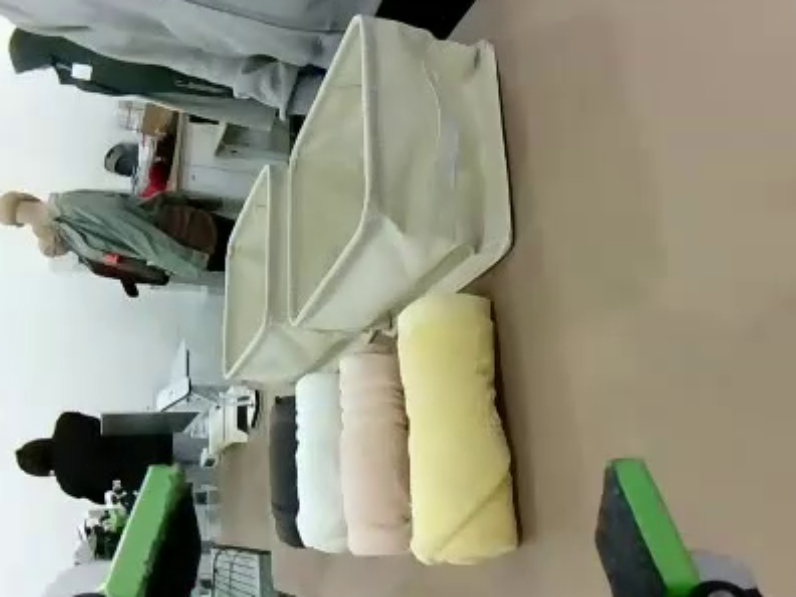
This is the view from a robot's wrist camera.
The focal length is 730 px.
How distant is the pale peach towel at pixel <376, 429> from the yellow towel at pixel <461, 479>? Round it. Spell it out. Seven inches
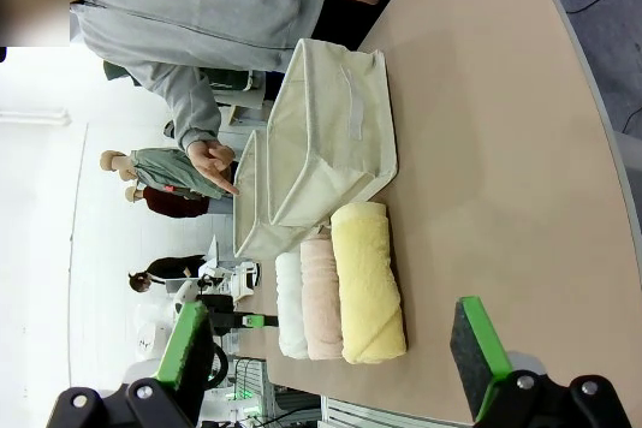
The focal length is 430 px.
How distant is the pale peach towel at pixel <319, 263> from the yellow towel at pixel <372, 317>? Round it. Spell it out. Eight inches
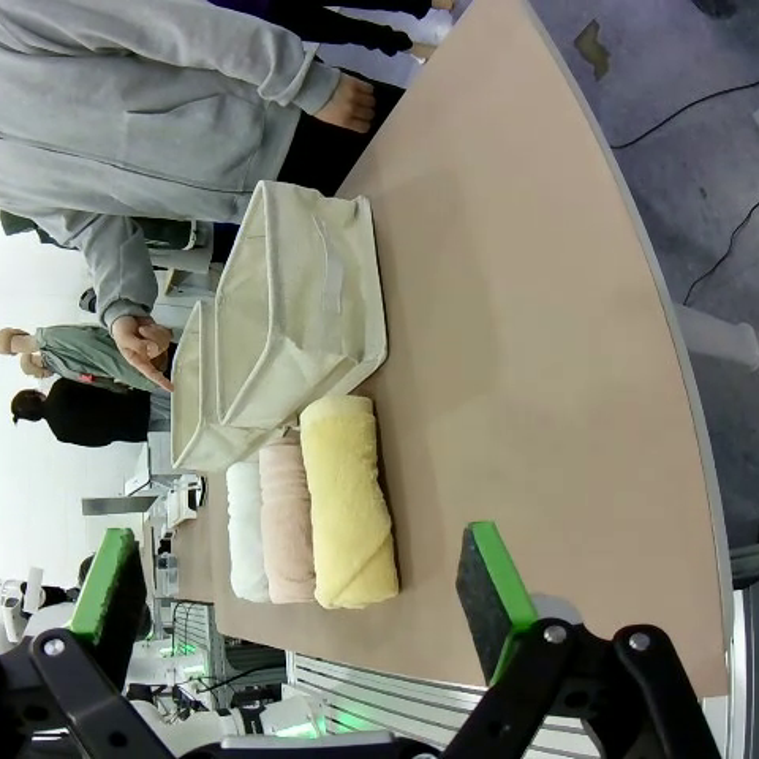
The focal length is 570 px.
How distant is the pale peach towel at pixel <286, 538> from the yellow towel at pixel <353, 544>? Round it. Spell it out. Seven inches
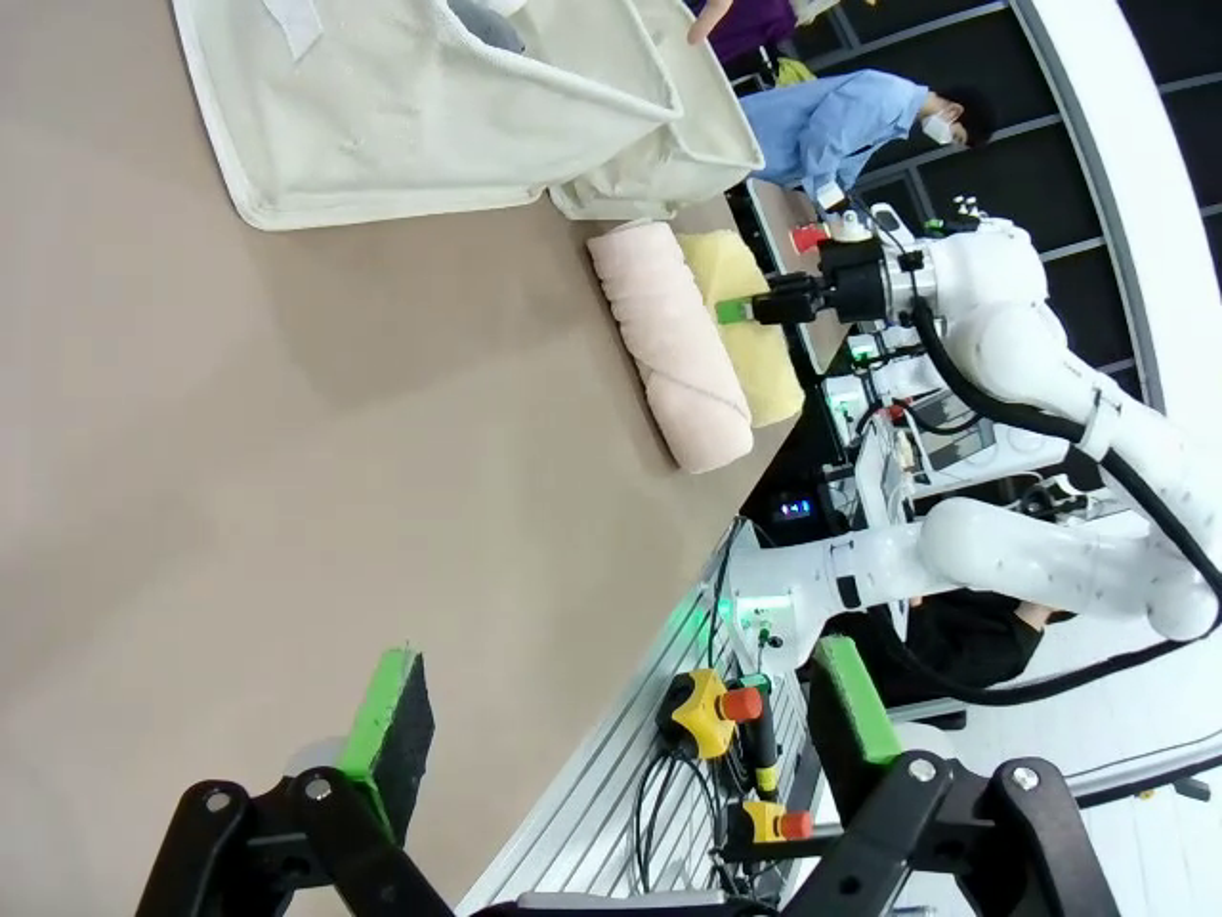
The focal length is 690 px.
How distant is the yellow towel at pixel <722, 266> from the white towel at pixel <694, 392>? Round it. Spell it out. Eight inches
